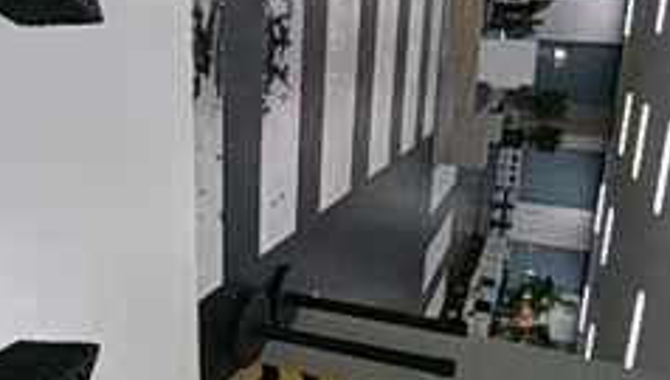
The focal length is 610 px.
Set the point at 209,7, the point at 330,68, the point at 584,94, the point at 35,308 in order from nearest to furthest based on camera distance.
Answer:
the point at 35,308
the point at 209,7
the point at 330,68
the point at 584,94

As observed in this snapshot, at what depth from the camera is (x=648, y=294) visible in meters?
7.97

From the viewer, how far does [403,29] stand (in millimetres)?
4638

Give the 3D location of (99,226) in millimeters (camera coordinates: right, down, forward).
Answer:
(-204, 32, 523)

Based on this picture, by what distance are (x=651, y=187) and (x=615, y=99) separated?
5867 millimetres

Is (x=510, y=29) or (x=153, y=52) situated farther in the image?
(x=510, y=29)

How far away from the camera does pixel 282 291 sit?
116.01 inches

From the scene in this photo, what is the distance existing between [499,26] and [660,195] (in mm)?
3324

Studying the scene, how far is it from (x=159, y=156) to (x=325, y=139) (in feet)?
8.94

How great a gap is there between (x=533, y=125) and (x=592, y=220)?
2.60 meters

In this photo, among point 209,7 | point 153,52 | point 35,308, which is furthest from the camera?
point 209,7

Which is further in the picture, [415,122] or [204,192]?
[415,122]

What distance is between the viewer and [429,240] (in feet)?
23.48

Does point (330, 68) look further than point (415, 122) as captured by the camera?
No

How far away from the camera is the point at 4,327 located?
0.44 meters

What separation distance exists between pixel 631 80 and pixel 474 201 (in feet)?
12.98

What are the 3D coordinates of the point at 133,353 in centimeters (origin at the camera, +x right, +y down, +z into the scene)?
(-19.7, 16.0, 59.2)

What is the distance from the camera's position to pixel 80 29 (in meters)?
0.47

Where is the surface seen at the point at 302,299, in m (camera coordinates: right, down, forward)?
(-0.160, 0.531, 2.966)

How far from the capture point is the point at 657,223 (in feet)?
26.54

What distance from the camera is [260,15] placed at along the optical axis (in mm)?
2385

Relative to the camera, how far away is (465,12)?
6.96m

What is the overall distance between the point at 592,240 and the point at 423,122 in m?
10.03
